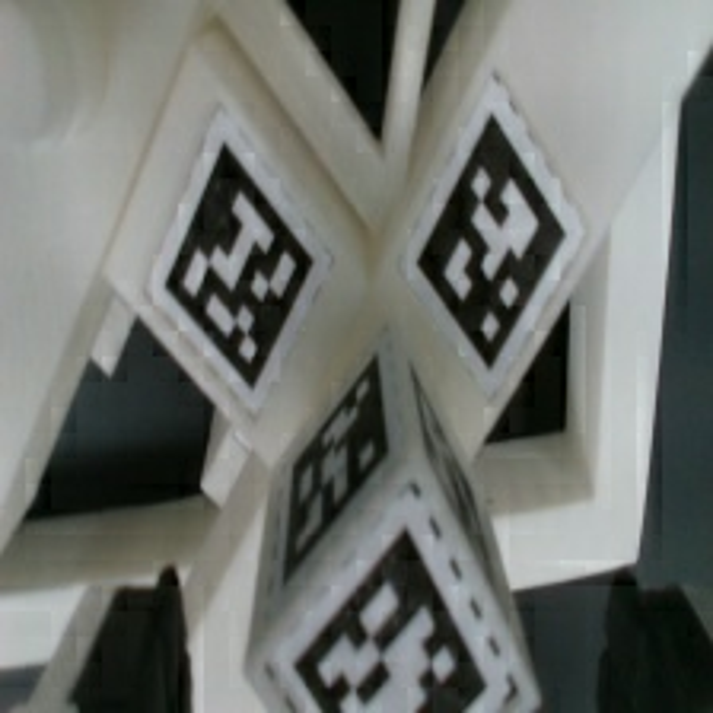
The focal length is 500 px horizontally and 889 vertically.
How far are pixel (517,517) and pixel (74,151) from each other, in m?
0.159
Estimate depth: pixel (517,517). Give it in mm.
190
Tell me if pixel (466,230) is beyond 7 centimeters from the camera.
Yes.
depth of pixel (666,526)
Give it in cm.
22.9
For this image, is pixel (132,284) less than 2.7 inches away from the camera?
No.
